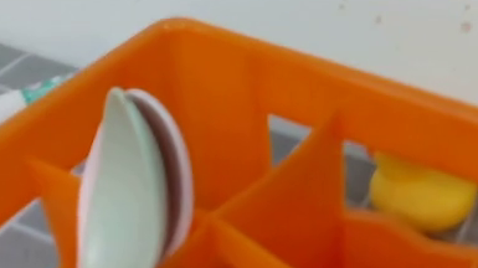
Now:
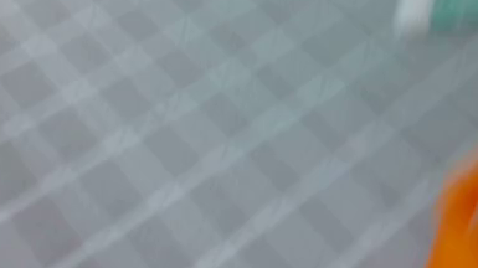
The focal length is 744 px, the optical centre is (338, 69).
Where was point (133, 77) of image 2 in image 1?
out of view
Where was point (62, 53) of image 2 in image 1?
out of view
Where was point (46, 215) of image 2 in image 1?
out of view
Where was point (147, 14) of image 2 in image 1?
out of view
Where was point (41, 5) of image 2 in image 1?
out of view
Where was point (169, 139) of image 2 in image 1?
out of view
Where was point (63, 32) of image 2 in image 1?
out of view
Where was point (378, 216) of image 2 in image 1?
out of view
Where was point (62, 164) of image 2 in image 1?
out of view
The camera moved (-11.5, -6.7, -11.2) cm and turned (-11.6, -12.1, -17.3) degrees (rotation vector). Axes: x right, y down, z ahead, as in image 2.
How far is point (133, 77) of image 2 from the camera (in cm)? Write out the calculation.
Match in image 1: out of view, so can't triangulate
Depth ≈ 50.0 cm
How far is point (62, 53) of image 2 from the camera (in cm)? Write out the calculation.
Match in image 1: out of view, so can't triangulate
Depth ≈ 50.8 cm
